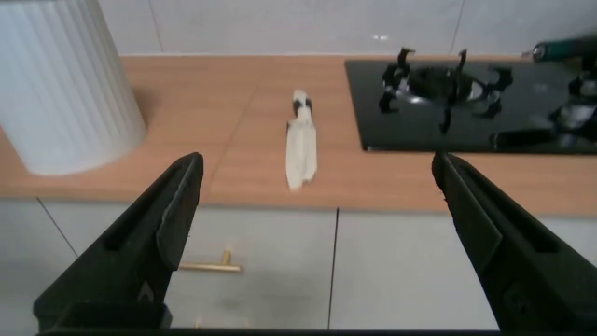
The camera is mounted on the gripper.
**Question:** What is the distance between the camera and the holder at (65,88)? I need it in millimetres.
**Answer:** 344 millimetres.

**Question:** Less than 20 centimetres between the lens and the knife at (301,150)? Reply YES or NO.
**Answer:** NO.

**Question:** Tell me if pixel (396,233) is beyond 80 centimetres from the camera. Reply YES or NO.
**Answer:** NO.

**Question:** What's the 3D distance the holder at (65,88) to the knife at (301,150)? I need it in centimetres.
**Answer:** 28.7 centimetres.

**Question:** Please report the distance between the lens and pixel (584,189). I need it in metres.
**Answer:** 0.367 metres.

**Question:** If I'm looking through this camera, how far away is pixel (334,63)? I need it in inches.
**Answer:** 30.0 inches.

